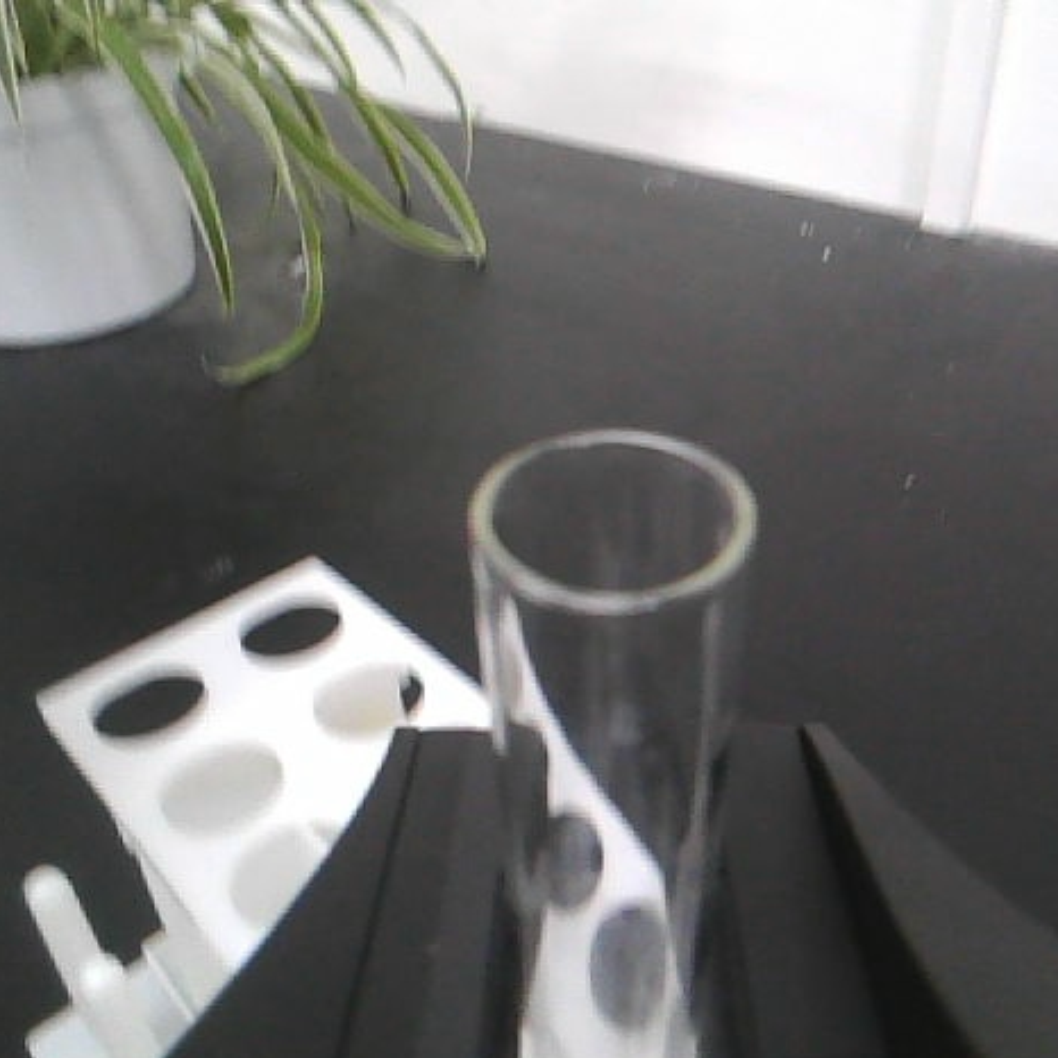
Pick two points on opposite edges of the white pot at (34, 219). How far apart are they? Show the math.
True span ≈ 11.8 cm
Opposite edges: (22, 117), (49, 340)
Span in pixels = √((49 - 22)² + (340 - 117)²) = 225 px
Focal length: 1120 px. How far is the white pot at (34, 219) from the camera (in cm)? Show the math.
Distance from the camera = focal length · true span / span in pixels = 1120 · 11.8 / 225 = 58.7 cm
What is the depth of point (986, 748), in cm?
35.5
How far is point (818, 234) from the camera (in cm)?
71.4
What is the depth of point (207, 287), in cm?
65.2
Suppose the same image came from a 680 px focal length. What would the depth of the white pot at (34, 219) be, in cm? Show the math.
Distance from the camera = focal length · true span / span in pixels = 680 · 11.8 / 225 = 35.7 cm
